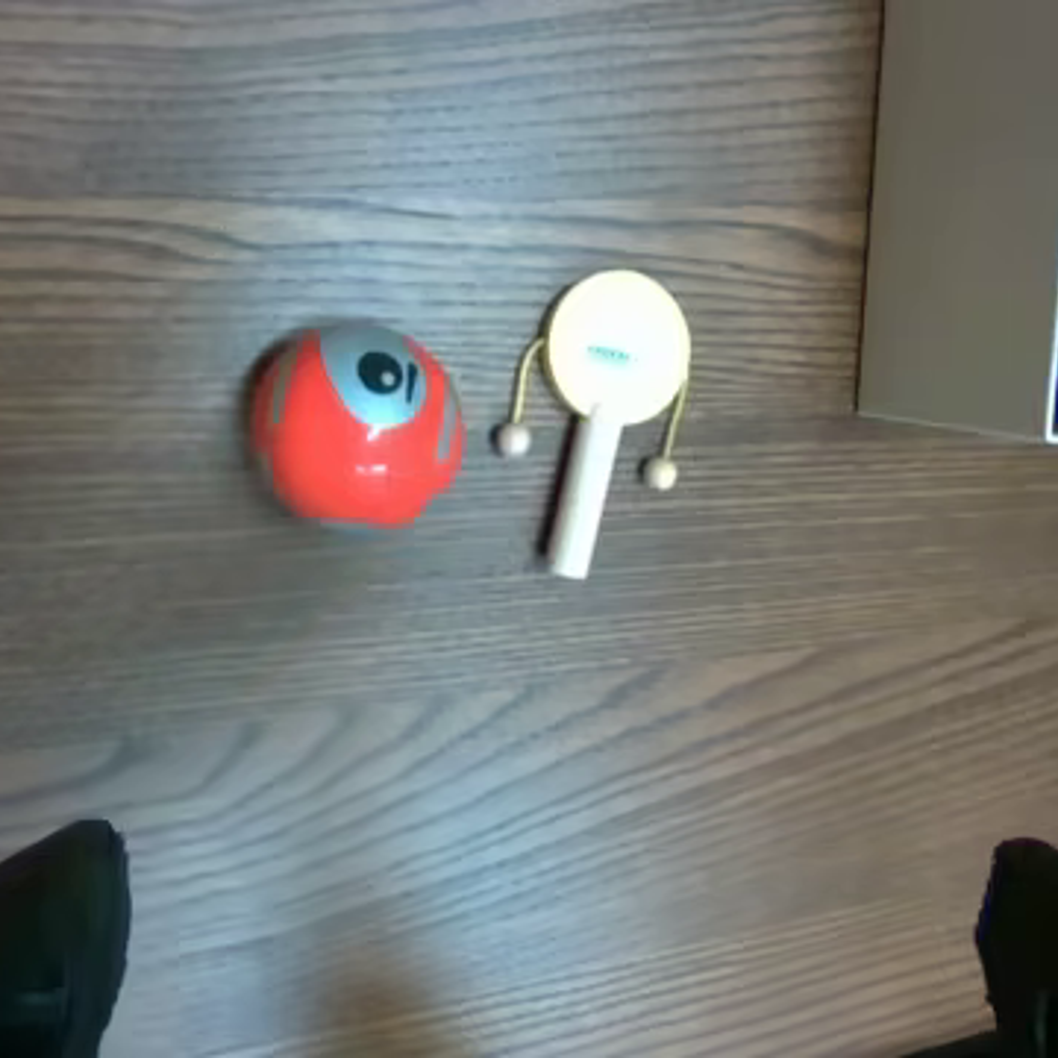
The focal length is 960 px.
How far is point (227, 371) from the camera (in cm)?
28.5
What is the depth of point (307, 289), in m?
0.29
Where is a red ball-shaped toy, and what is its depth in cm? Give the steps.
Pixel: (357, 421)
Edges: (251, 426), (462, 426)
Span in the image = 462 − 251 = 211 px
Actual span ≈ 5.6 cm
Depth = focal length × actual span ÷ span in the image = 960 × 5.6 ÷ 211 = 25.5 cm
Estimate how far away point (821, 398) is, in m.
0.35
